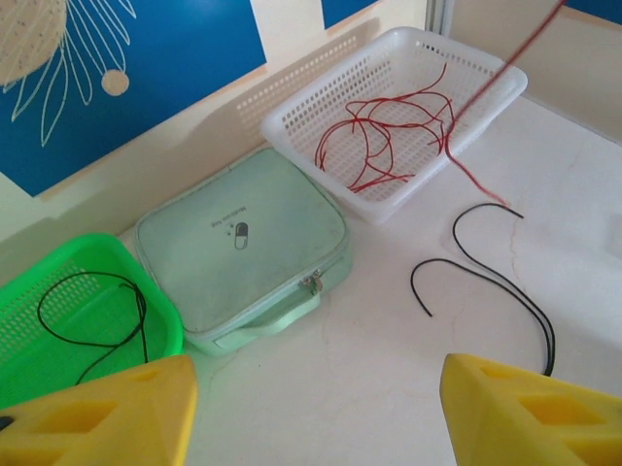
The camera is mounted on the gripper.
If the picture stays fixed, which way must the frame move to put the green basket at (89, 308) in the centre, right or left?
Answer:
Left.
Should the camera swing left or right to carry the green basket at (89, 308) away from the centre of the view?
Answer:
Right.
